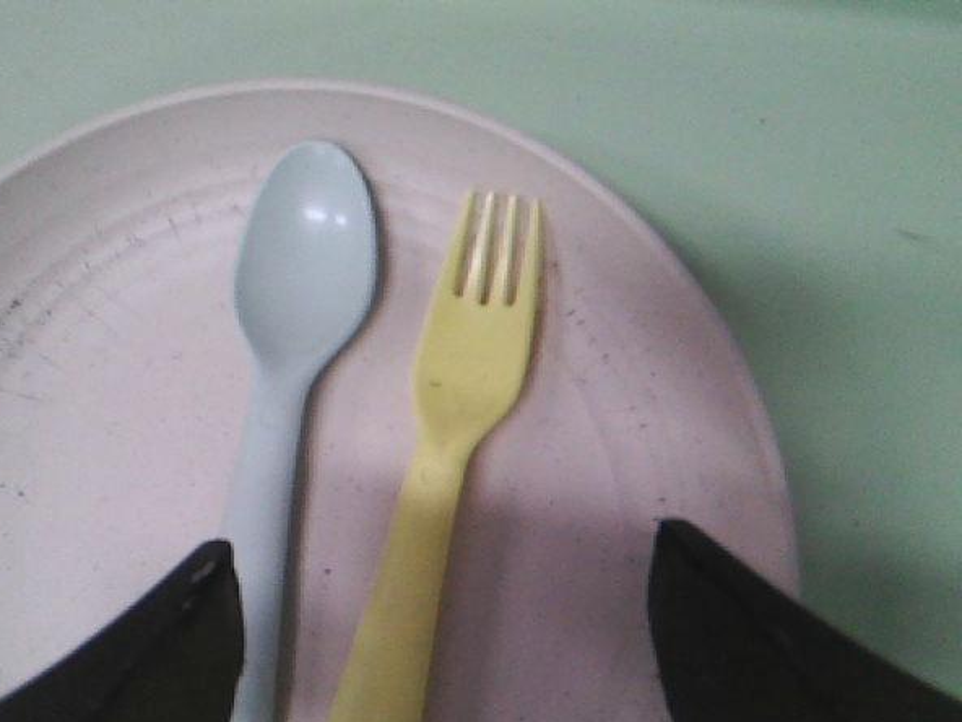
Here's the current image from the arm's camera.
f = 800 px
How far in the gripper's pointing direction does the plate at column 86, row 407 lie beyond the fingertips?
It's 7.1 centimeters.
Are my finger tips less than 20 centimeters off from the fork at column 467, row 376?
yep
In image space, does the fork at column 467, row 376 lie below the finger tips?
Nope.
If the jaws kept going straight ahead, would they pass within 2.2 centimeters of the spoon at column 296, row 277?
nope
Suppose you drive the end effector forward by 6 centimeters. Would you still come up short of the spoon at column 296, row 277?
yep
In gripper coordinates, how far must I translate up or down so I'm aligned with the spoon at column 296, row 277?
Move the gripper 2.7 centimeters up.
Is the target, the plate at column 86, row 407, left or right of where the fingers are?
From what I can see, left.
